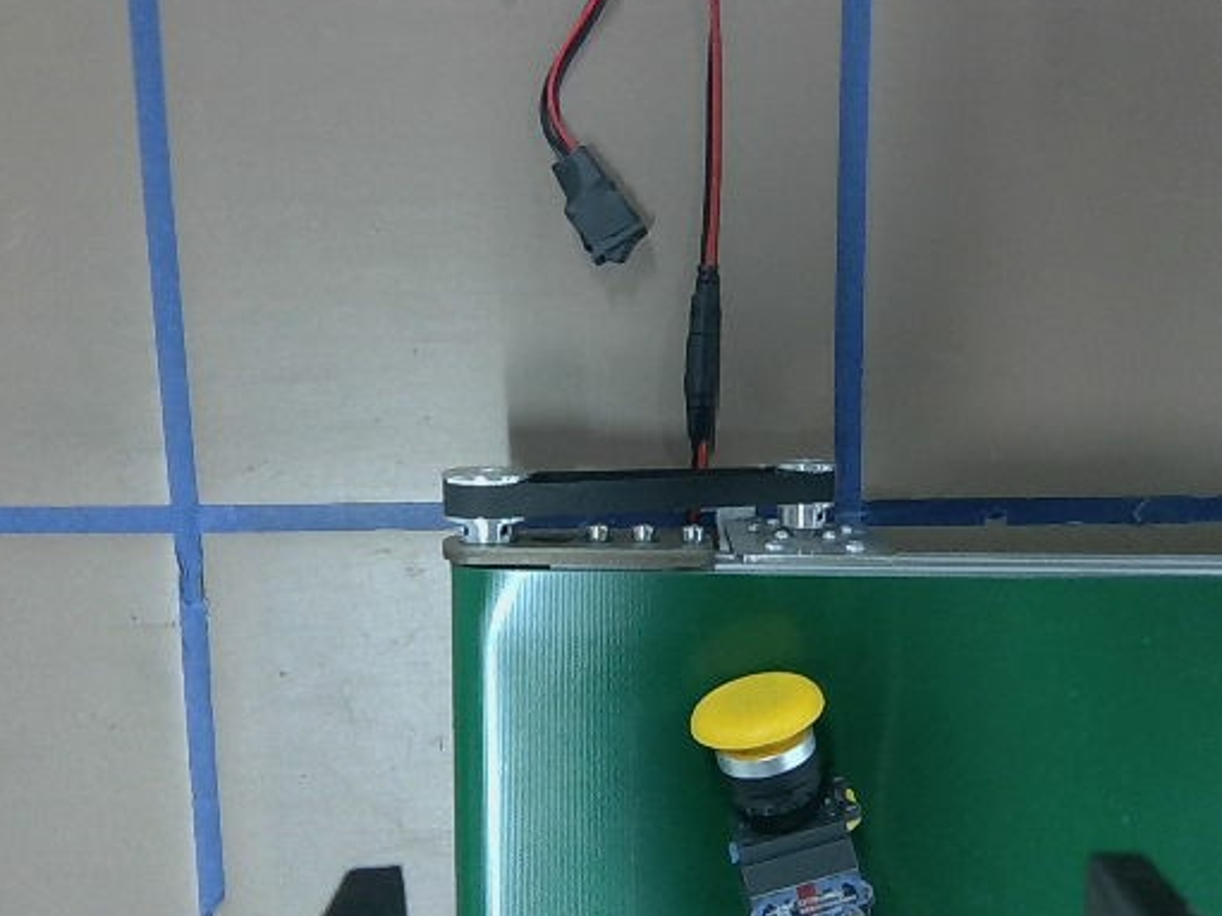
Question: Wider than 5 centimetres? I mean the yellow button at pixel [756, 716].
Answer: no

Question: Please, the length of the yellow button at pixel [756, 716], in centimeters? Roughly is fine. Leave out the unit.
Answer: 4

